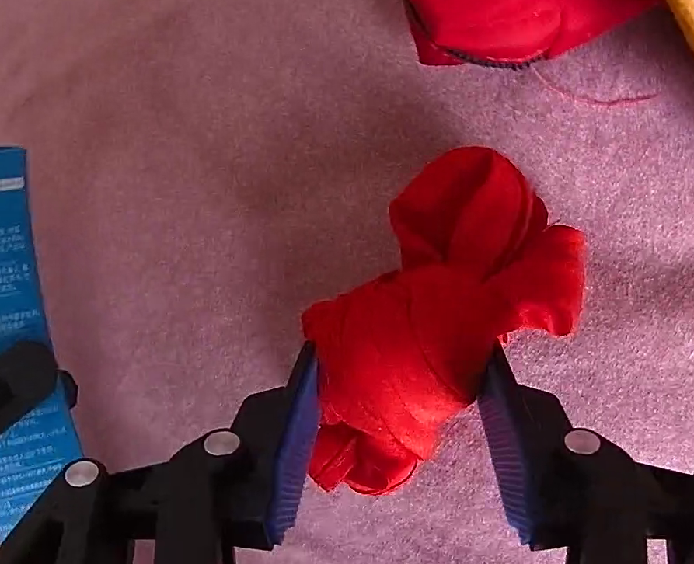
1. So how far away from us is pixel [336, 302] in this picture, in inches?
4.8
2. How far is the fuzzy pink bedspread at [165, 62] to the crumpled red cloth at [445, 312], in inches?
5.8
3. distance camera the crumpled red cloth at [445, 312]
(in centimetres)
10.8
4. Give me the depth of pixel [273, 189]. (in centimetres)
14.9
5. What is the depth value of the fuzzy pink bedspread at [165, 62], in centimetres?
16.7
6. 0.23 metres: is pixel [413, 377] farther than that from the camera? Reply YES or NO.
NO
